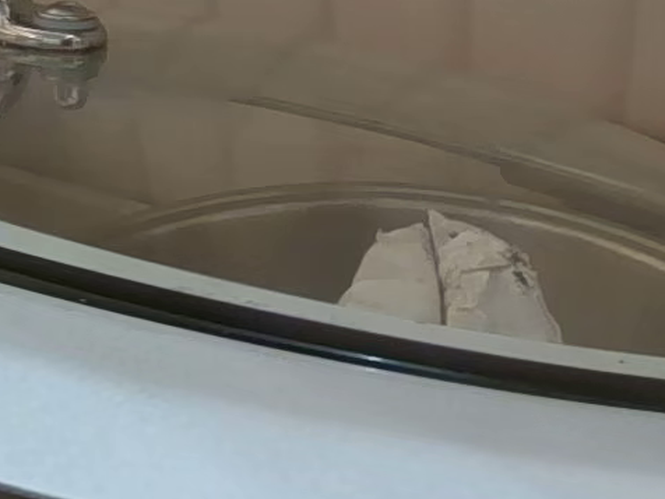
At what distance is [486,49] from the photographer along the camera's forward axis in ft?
1.395

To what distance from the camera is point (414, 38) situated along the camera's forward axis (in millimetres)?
445

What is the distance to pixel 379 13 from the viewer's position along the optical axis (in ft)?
1.477

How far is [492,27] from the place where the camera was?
16.52 inches

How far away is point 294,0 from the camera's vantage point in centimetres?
47.5
